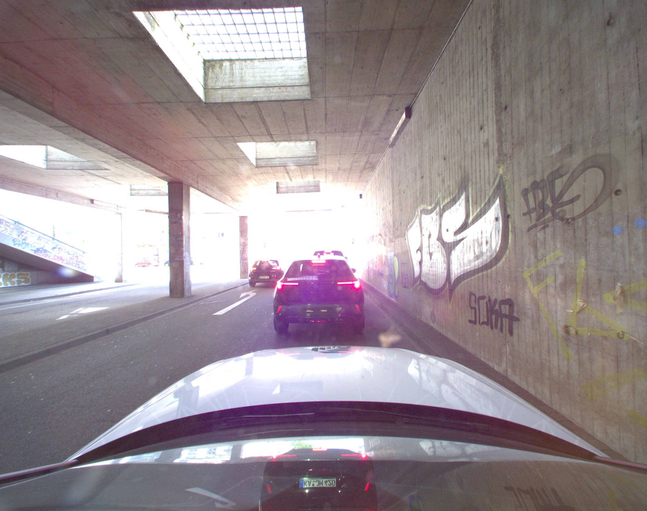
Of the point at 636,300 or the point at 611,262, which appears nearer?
the point at 636,300

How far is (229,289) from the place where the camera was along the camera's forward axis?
10986mm

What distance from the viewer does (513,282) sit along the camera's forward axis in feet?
8.74

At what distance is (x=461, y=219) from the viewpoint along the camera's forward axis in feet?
12.1

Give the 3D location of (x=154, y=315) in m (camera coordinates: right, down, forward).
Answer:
(-4.45, 1.56, 6.22)

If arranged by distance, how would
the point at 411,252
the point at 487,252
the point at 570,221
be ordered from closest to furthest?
the point at 570,221 < the point at 487,252 < the point at 411,252

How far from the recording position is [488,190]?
9.97 ft

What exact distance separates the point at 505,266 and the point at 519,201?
2.37 ft

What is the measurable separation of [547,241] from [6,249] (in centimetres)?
2028

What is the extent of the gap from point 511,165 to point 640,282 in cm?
156

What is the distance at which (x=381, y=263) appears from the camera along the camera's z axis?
917 cm

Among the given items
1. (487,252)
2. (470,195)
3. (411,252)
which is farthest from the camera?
(411,252)

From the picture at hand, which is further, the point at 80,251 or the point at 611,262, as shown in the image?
the point at 80,251

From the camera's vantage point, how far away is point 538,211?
233 cm

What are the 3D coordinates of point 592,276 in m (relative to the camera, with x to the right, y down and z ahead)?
(2.06, 0.17, 1.88)

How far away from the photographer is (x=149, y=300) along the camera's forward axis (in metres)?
8.10

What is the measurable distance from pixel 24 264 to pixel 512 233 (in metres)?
21.8

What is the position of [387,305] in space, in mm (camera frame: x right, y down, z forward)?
(1670, 1441, 6850)

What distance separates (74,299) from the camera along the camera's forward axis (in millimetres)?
9713

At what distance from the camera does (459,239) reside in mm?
3727

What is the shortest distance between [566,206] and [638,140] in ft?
1.93

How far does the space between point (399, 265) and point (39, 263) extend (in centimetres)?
1919
